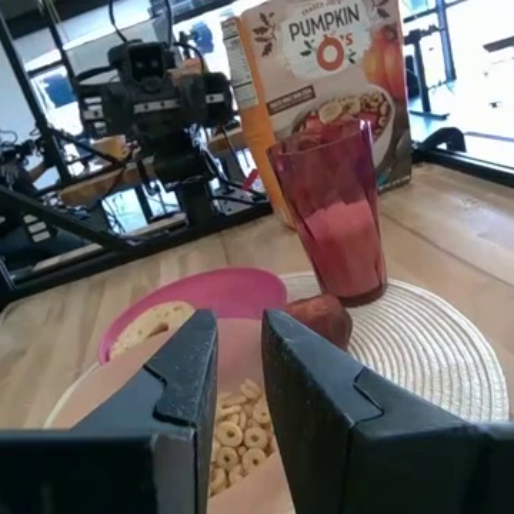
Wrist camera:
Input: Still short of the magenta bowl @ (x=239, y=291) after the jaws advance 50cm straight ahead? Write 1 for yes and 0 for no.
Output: 0
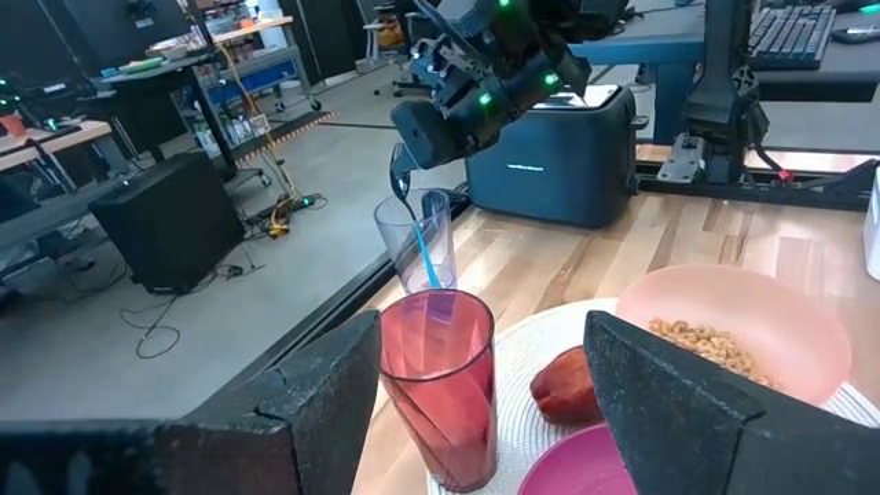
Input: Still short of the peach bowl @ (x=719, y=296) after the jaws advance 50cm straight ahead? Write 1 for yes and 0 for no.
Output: 0
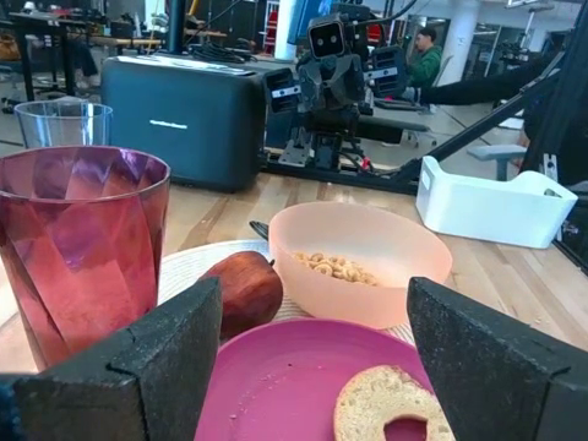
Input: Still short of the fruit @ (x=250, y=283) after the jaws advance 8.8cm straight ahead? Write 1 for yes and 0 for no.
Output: 1
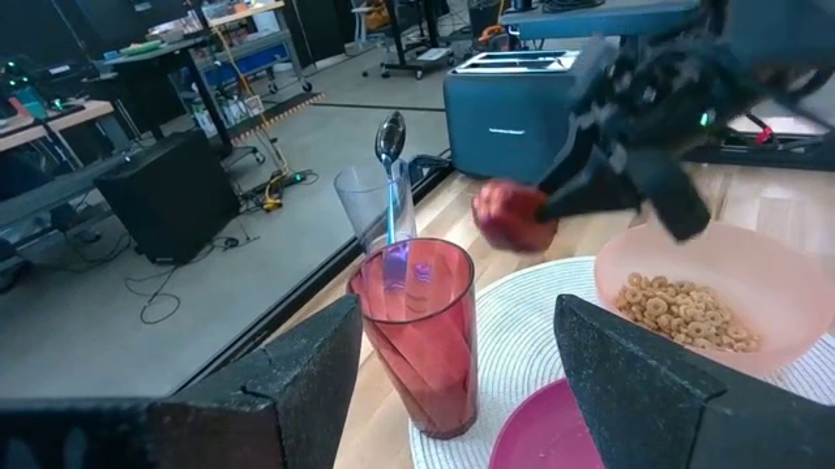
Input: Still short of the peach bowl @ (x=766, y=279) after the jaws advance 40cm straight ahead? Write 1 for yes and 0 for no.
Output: 0
